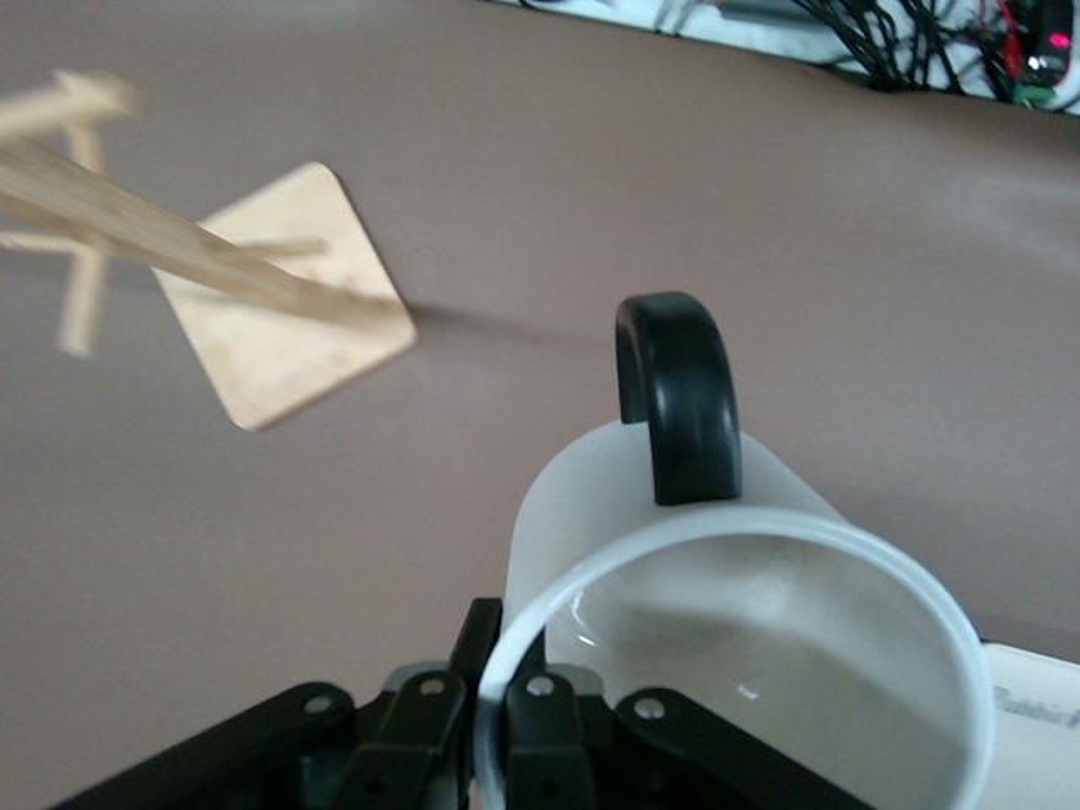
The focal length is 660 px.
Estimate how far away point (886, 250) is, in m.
0.516
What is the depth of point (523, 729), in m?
0.106
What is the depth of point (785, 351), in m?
0.517
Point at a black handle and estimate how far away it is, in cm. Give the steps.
Location: (679, 395)
Endpoints: (664, 292), (690, 503)
Size in pixels = √((690 − 664)² + (503 − 292)²) = 213 px
True size ≈ 4.0 cm
Distance = focal length × true size ÷ size in pixels = 660 × 4.0 ÷ 213 = 12.4 cm
